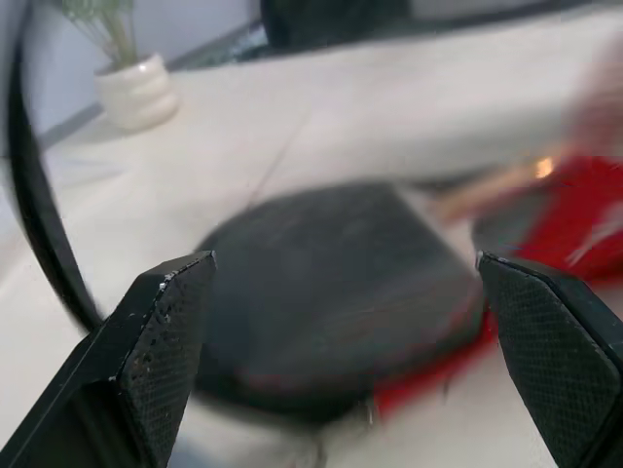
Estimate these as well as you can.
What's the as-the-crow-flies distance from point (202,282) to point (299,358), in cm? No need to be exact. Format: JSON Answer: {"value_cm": 9}
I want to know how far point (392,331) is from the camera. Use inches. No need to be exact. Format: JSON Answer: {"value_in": 7}
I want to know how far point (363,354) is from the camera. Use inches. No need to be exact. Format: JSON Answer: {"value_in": 7}
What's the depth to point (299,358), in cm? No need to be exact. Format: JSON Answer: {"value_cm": 17}
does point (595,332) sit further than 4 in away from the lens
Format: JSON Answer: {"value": false}
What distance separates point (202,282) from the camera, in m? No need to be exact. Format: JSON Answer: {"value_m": 0.09}
